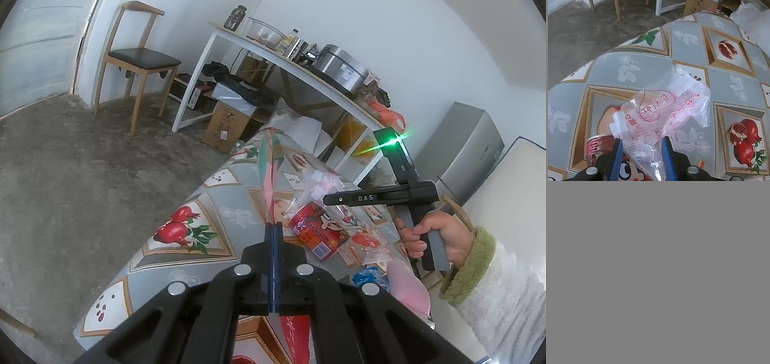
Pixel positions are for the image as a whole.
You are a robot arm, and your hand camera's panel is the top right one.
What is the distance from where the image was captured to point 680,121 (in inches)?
5.12

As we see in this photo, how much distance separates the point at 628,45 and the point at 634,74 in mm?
71

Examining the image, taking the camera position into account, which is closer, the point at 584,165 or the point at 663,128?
the point at 663,128

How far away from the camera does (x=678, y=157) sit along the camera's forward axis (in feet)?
0.29

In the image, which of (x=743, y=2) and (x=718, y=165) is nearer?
(x=718, y=165)

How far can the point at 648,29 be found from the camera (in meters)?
1.03

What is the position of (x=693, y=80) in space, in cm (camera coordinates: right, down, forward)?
(3.9, -1.1, 16.2)

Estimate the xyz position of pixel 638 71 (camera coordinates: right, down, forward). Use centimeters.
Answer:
(-3.4, -3.2, 24.9)

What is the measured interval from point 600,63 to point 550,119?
0.425 feet

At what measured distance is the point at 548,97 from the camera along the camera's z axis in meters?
0.20

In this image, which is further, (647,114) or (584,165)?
(584,165)

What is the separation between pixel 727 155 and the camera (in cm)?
20.1

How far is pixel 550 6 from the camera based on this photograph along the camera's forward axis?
1055 millimetres

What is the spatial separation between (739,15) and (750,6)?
11.3 centimetres

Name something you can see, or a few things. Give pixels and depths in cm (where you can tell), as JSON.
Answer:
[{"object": "table", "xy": [727, 88], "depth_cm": 26.3}, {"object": "clear plastic bag", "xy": [661, 113]}]

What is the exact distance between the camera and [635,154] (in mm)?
118

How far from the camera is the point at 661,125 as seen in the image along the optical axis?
0.13 meters

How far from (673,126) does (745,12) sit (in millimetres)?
1067
